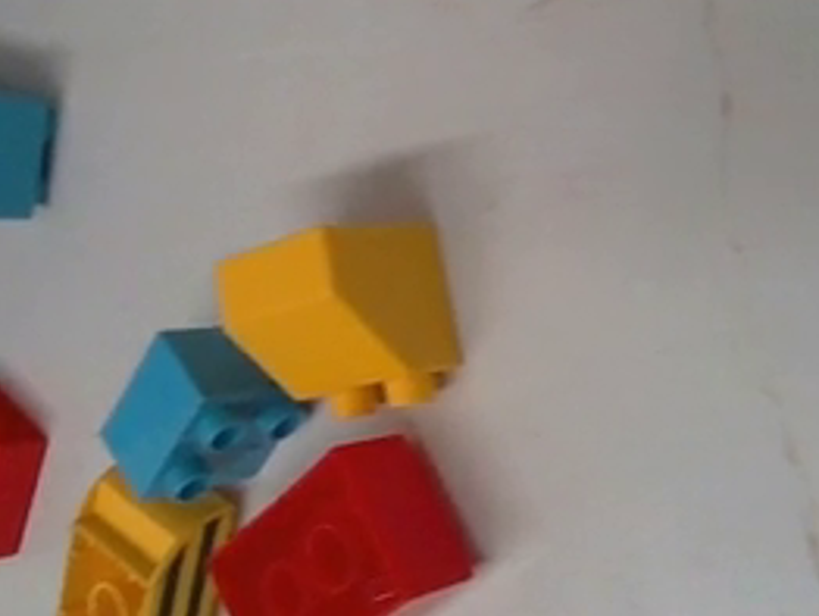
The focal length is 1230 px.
For a two-finger grasp, how wide is the orange lego at (x=339, y=308) (inches)? Number only.
Answer: 1.6
How far does the camera sit from the orange lego at (x=339, y=308) (inches)? Number only.
Answer: 8.6
